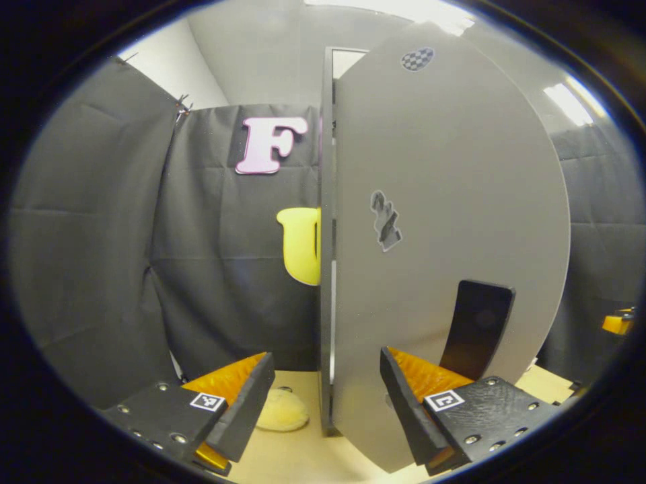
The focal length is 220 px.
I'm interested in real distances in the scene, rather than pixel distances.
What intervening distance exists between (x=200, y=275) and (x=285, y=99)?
7.215 ft

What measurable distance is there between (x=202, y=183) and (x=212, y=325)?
0.622 metres

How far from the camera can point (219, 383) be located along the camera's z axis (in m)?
0.079

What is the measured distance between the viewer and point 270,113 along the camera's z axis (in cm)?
81.7

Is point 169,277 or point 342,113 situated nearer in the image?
point 342,113

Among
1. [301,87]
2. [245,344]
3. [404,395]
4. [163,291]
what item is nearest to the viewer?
[404,395]

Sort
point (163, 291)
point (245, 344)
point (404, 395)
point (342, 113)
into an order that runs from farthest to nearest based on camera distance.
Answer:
point (245, 344)
point (163, 291)
point (342, 113)
point (404, 395)

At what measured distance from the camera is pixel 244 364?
10.6cm

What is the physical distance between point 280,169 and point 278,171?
0.011 meters

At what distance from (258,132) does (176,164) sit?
1.254 ft

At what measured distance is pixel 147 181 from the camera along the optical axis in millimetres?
583

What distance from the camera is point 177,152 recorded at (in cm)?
69.4

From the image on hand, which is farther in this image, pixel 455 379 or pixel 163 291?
pixel 163 291

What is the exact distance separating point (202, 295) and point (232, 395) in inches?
29.02

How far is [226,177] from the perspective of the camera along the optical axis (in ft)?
2.472

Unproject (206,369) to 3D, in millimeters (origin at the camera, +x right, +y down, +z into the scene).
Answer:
(-486, 600, 647)

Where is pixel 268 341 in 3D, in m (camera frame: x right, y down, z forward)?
(-0.212, 0.437, 0.729)

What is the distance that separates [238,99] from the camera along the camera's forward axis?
180.2 centimetres

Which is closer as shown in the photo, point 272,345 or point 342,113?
point 342,113

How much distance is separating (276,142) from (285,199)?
295mm

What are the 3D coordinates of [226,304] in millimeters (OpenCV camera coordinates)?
(-355, 258, 703)

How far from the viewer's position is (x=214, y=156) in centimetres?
74.5

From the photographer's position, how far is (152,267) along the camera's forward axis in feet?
1.995
